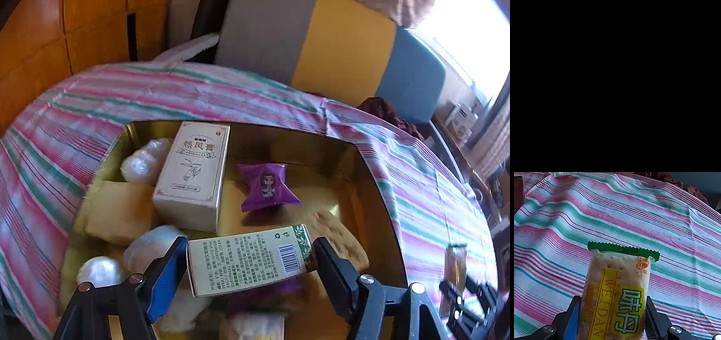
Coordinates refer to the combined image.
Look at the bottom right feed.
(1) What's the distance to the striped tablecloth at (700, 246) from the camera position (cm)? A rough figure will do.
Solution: About 27 centimetres
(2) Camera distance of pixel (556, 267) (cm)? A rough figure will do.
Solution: About 17 centimetres
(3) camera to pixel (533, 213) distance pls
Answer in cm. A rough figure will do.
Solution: About 23 centimetres
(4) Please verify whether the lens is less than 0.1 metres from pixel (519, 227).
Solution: No
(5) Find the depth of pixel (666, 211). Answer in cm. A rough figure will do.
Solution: About 31 centimetres
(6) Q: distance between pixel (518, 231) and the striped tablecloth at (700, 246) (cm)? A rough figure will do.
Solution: About 31 centimetres
